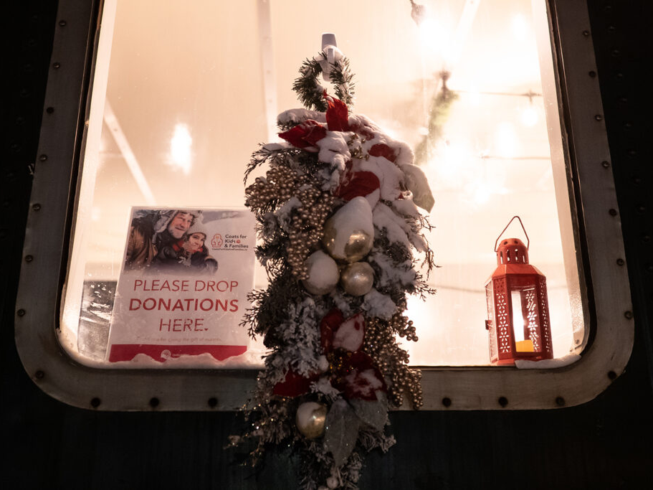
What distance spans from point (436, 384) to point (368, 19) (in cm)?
98

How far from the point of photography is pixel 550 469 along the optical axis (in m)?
1.08

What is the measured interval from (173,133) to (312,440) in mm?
848

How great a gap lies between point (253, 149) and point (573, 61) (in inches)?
31.0

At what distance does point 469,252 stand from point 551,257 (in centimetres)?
19

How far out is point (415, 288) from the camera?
98 centimetres

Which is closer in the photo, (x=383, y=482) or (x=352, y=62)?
(x=383, y=482)

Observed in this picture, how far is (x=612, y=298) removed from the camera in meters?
1.18

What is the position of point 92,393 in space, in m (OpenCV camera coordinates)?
(-0.43, 0.27, 1.06)

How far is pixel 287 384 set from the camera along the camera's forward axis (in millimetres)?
898

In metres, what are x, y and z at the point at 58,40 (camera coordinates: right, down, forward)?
(-0.59, -0.45, 1.28)

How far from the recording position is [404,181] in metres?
1.04

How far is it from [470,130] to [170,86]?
75 centimetres

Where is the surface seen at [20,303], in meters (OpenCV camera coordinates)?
(-0.58, 0.11, 1.10)

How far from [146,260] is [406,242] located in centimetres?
54

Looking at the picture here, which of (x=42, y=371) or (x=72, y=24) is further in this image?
(x=72, y=24)

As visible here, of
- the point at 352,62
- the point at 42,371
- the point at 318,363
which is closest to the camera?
the point at 318,363

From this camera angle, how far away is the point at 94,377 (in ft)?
3.49

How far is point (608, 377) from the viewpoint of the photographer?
1136mm

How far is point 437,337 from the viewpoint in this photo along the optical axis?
125cm

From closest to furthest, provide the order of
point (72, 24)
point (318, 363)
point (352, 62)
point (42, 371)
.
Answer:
point (318, 363), point (42, 371), point (72, 24), point (352, 62)

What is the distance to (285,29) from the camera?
1562mm
